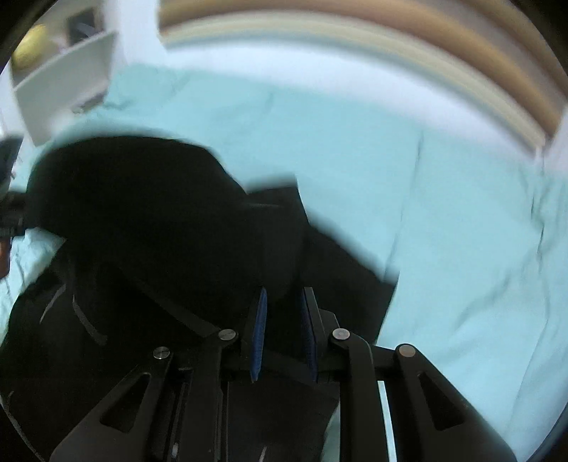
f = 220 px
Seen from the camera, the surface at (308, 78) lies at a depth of 21.5 in.
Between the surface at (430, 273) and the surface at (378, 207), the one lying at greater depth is the surface at (378, 207).
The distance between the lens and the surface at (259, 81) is 22.4 in.
